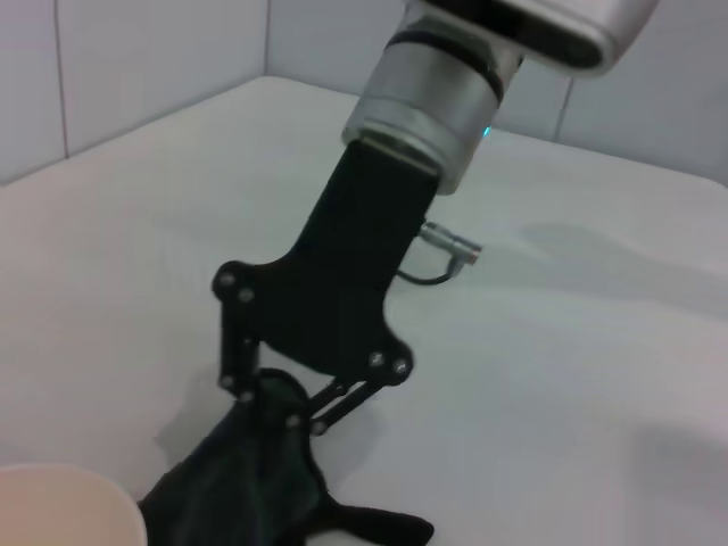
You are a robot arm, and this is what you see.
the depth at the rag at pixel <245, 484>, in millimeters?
Roughly 287 millimeters.

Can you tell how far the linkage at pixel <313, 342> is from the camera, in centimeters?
Maybe 26.5 centimeters.

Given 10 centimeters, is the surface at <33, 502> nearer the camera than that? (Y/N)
N

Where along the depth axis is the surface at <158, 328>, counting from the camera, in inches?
Approximately 16.9 inches.

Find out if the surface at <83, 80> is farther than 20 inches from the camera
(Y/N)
Y

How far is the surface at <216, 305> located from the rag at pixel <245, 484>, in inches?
Somewhere around 7.5 inches.

